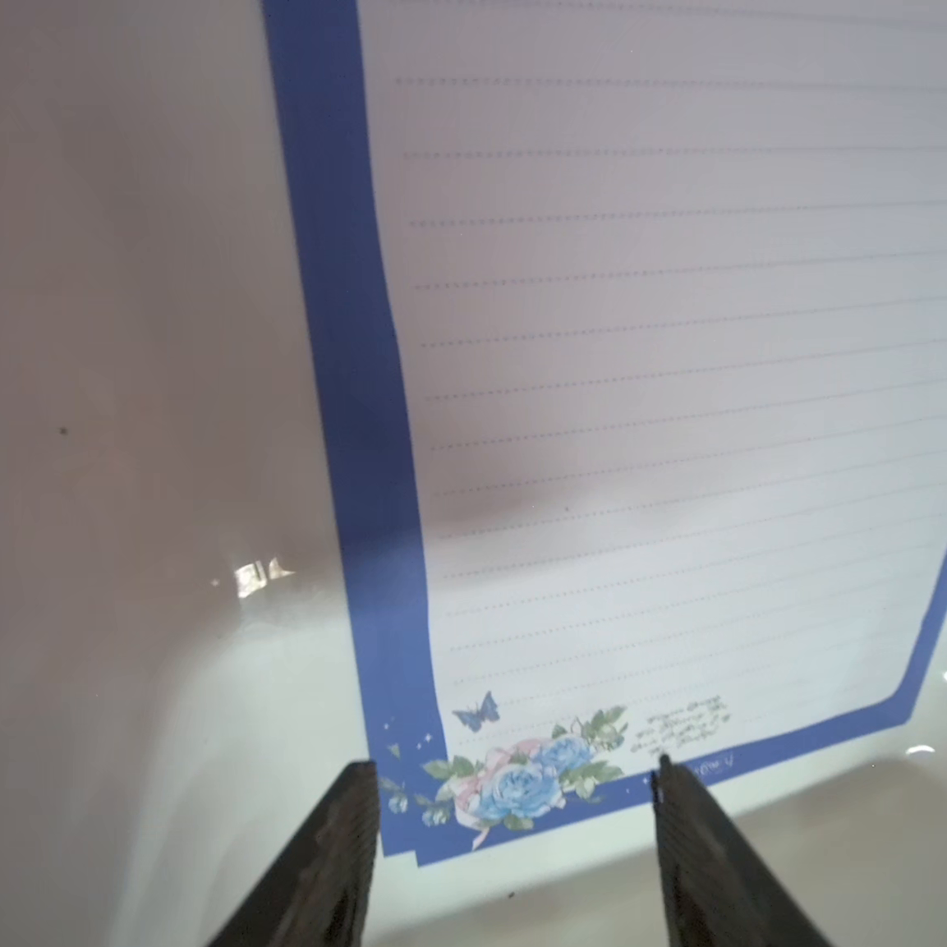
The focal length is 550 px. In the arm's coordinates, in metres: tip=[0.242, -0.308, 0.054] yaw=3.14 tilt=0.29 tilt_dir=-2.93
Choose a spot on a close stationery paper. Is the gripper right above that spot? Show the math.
Close stationery paper: pixel (691, 244)
Spot straight below the gripper: (465, 644)
Error right in the picture ≈ 0.047 m
Error up in the picture ≈ 0.082 m
Picture right, in the arm's axes = (cos(yaw), sin(yaw)) = (cos(3.14), sin(3.14)) = (-1.000, 0.002)
Picture up, in the arm's axes = (-sin(yaw), cos(yaw)) = (-0.002, -1.000)
Move = error right × picture right + error up × picture up = 0.047 × (-1.000, 0.002) + 0.082 × (-0.002, -1.000) = (-0.047, -0.082) m
New position = tip + move = (0.242, -0.308) + (-0.047, -0.082) = (0.195, -0.390) m
Length of the move = √((-0.047)² + (-0.082)²) = 0.095 m
Lined up (within 0.02 m)? 0.095 ≥ 0.02, so no
